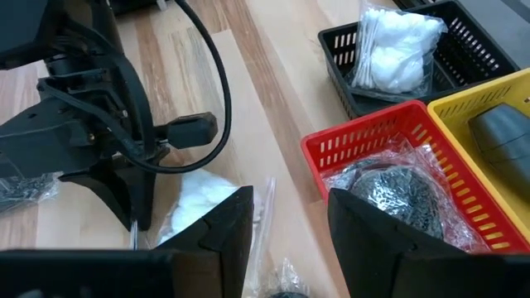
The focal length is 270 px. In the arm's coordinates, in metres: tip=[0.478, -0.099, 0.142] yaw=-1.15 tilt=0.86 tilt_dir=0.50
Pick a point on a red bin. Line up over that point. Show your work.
Red bin: at (364, 149)
Spot straight below the gripper: (294, 249)
Offset right in the image ≈ 0.071 m
Offset up in the image ≈ 0.089 m
Image right, in the arm's axes = (cos(yaw), sin(yaw)) = (cos(-1.15), sin(-1.15)) = (0.408, -0.913)
Image up, in the arm's axes = (-sin(yaw), cos(yaw)) = (0.913, 0.408)
Move = offset right · image right + offset up · image up = 0.071 · (0.408, -0.913) + 0.089 · (0.913, 0.408) = (0.110, -0.029) m
New position = tip + move = (0.478, -0.099) + (0.110, -0.029) = (0.588, -0.128) m
Length of the move = √(0.110² + (-0.029)²) = 0.114 m
Lined up before moving (within 0.02 m)? 0.114 ≥ 0.02, so no
